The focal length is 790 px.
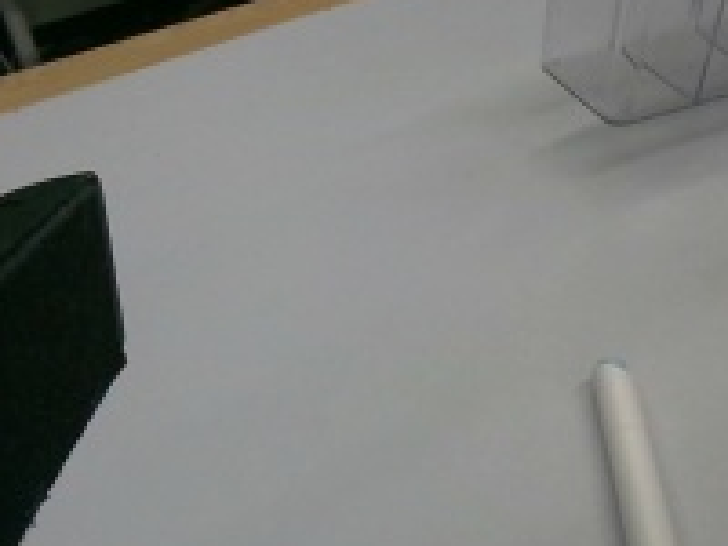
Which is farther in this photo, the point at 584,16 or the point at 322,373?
the point at 584,16

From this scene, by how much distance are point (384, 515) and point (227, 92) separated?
0.283 m

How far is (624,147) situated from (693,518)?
0.194 metres

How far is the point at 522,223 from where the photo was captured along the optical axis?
322 millimetres

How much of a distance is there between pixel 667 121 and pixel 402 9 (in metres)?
0.207

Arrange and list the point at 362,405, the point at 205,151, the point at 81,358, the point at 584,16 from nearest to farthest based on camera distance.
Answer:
the point at 81,358, the point at 362,405, the point at 584,16, the point at 205,151

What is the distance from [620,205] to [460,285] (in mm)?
82

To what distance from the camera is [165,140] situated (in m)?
0.405

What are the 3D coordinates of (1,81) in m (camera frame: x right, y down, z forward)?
(-0.235, -0.125, 0.521)

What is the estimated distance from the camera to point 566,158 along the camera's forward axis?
35.5 centimetres

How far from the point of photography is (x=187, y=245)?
1.094 ft

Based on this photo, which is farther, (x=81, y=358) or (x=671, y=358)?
(x=671, y=358)

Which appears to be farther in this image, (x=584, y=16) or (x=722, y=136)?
(x=722, y=136)

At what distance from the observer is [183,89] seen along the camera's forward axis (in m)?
0.449

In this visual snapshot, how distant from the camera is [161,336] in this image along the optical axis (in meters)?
0.292

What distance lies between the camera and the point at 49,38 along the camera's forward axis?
1874mm

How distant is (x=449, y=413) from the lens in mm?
251

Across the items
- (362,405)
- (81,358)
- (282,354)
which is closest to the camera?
(81,358)

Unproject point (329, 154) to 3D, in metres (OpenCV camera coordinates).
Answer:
(-0.016, -0.057, 0.379)

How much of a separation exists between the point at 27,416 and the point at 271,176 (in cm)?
29.9

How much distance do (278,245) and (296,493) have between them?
121mm

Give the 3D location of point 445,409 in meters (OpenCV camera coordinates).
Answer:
(0.026, 0.043, 0.252)

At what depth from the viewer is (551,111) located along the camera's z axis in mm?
392
